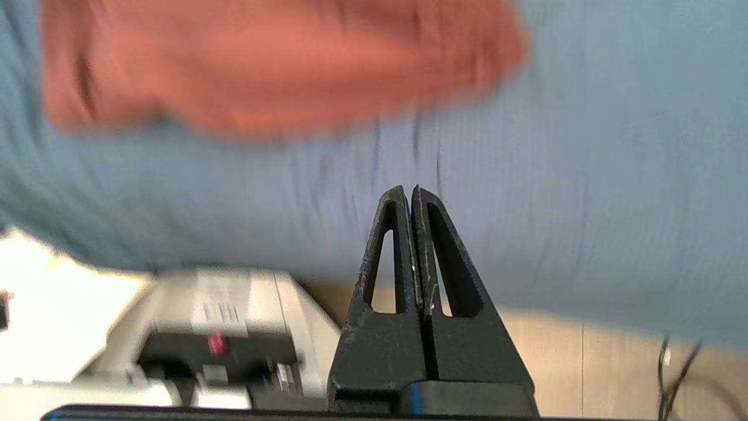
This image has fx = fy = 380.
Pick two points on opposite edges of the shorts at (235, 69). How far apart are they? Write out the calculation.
True span ≈ 44.8 cm
Endpoints: (42, 69), (515, 69)
Span in pixels = 515 − 42 = 473 px
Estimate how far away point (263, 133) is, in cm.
34.7
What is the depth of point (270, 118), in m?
0.340
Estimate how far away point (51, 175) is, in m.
0.397
